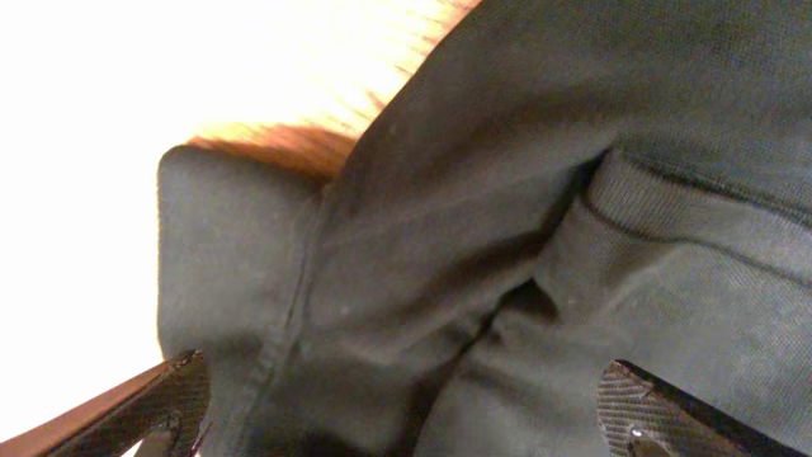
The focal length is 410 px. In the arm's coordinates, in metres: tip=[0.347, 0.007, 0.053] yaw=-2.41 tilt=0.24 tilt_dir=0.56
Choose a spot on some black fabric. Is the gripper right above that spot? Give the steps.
Black fabric: at (560, 229)
Where the gripper would land: (443, 262)
Offset right in the picture ≈ 0.037 m
Offset up in the picture ≈ 0.016 m
Picture right, in the arm's axes = (cos(yaw), sin(yaw)) = (cos(-2.41), sin(-2.41)) = (-0.744, -0.668)
Picture up, in the arm's axes = (-sin(yaw), cos(yaw)) = (0.668, -0.744)
Move = offset right × picture right + offset up × picture up = 0.037 × (-0.744, -0.668) + 0.016 × (0.668, -0.744) = (-0.017, -0.037) m
Goal = tip + move = (0.347, 0.007) + (-0.017, -0.037) = (0.330, -0.030) m
Distance to move = √((-0.017)² + (-0.037)²) = 0.041 m
Lined up (within 0.02 m)? 0.041 ≥ 0.02, so no
